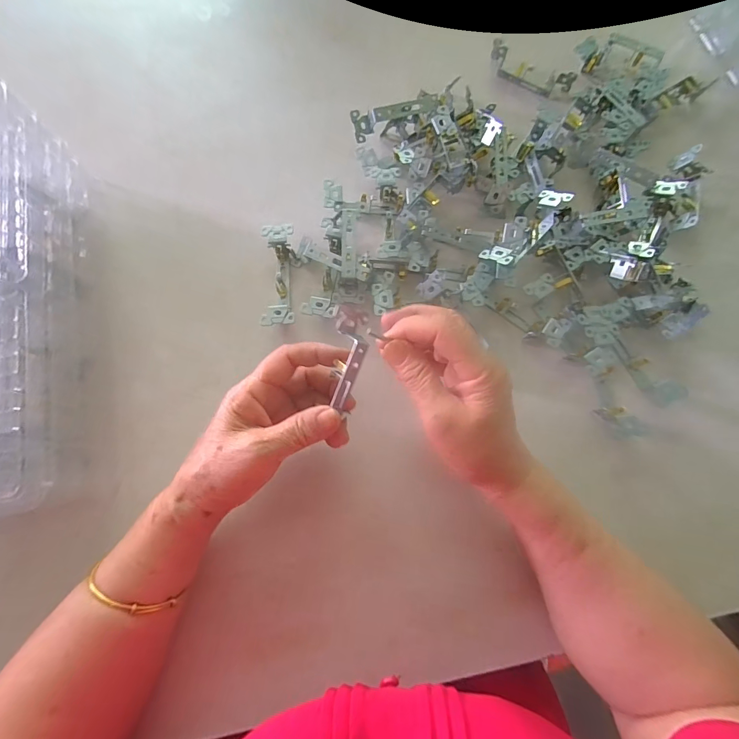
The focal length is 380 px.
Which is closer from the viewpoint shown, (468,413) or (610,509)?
(468,413)

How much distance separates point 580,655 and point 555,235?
36.7cm

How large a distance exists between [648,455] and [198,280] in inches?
18.47

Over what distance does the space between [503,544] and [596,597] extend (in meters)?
0.07

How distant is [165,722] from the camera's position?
0.29 m

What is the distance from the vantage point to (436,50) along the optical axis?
0.46 metres

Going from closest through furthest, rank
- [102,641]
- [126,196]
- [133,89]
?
[102,641] < [126,196] < [133,89]

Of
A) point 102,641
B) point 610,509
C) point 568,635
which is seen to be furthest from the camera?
point 610,509

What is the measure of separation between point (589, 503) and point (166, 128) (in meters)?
0.60

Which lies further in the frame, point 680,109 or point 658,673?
point 680,109

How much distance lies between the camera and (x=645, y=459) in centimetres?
35.9

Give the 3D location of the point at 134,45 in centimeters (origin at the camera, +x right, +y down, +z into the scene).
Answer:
(-28.5, -39.4, 46.8)

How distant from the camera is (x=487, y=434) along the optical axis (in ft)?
0.82

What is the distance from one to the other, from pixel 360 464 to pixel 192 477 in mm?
144

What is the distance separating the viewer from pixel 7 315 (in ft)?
0.97

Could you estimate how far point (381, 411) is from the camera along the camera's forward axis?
14.00 inches

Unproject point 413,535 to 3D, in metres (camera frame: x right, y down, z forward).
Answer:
(0.039, 0.147, 0.339)

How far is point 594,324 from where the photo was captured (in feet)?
1.21

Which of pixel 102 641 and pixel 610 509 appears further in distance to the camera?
pixel 610 509

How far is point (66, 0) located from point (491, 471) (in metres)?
0.75

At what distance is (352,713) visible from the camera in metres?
0.22

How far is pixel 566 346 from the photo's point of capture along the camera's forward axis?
0.37 metres

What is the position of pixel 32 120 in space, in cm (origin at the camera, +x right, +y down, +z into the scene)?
(-29.7, -21.9, 33.9)
